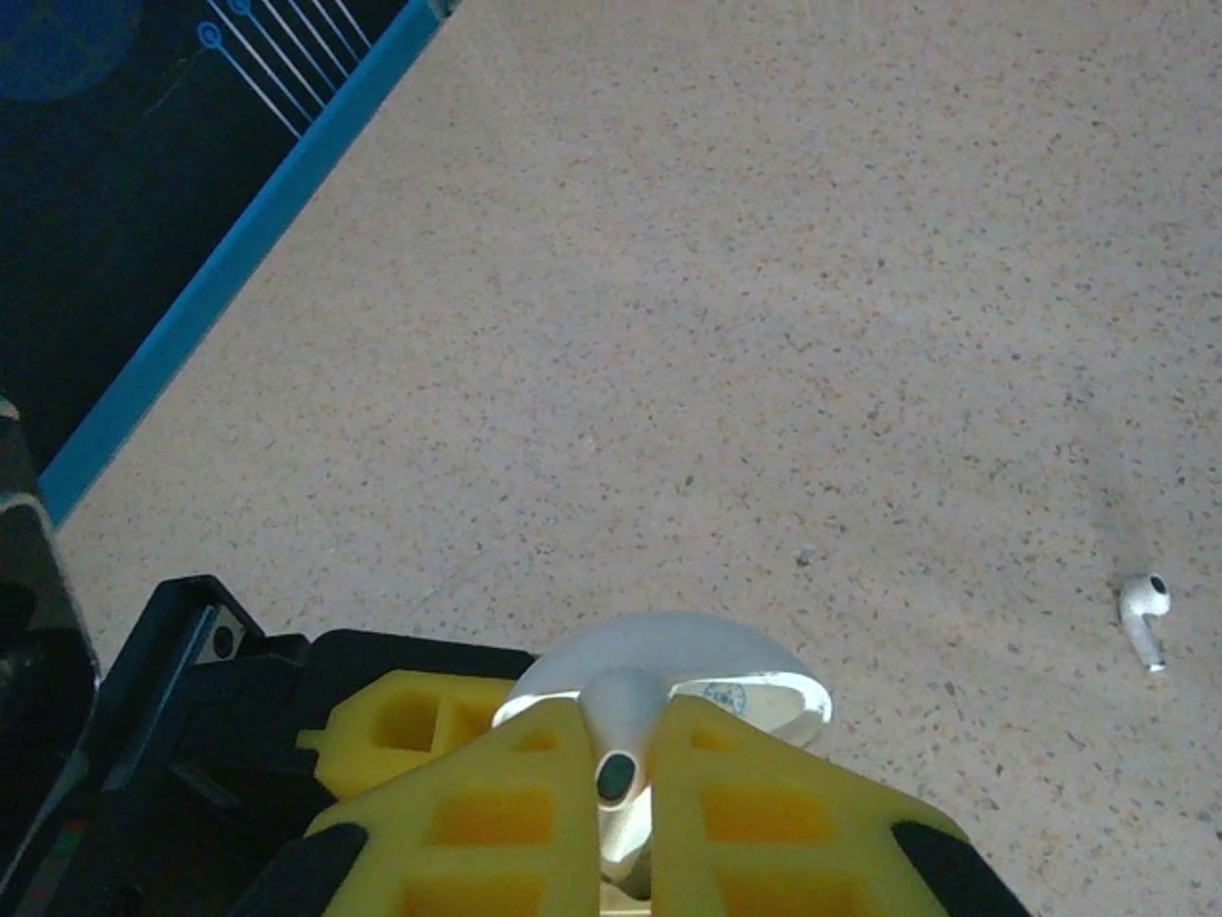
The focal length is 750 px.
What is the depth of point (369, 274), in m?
0.50
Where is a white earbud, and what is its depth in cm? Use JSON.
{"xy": [1142, 597], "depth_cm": 24.8}
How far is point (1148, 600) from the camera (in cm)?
24.7
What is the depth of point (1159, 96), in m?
0.35
